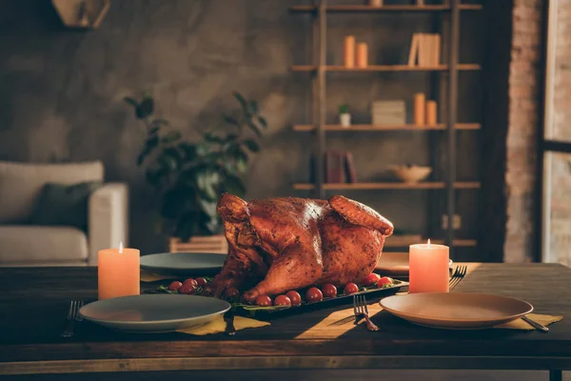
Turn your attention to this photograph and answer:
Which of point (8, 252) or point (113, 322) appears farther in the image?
point (8, 252)

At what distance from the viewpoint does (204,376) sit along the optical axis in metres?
2.56

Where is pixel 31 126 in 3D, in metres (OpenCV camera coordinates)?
(-1.67, -0.42, 5.11)

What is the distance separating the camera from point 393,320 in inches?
57.2

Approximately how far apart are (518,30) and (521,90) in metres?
0.35

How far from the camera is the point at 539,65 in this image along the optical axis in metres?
4.62

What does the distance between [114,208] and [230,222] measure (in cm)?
271

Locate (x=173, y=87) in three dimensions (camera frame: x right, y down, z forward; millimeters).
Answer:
(-738, -682, 5133)

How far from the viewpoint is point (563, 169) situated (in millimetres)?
4379

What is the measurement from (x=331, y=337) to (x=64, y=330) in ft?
1.52

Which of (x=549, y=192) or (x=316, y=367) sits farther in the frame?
(x=549, y=192)

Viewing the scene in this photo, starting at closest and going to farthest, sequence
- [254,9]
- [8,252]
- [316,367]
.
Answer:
[316,367], [8,252], [254,9]

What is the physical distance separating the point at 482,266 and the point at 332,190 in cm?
314

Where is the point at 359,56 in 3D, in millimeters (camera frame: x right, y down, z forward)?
(459, -832, 4840)

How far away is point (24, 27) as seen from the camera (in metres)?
5.05

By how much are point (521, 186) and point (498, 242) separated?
0.38 m

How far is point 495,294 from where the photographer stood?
1.67m

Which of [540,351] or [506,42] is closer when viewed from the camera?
[540,351]

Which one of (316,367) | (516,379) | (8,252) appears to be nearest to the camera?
(316,367)

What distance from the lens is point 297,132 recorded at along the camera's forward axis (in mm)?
5180

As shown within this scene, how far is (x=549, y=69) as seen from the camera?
180 inches

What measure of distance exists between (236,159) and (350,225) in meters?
3.08

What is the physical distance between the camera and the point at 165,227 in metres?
4.95
